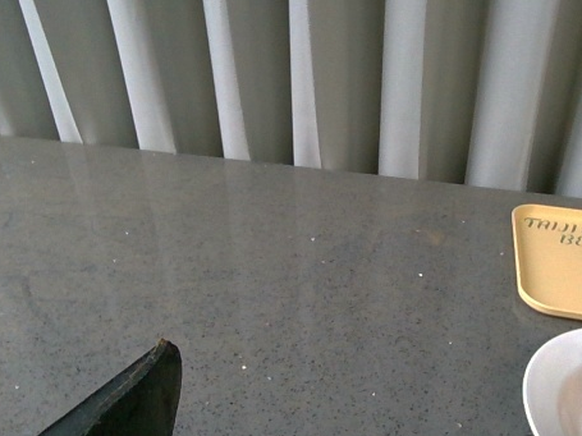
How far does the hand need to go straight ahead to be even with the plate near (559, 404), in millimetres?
Approximately 190 mm.
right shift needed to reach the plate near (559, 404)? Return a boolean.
True
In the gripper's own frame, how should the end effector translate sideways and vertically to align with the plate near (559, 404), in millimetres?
Right by 156 mm; down by 215 mm.
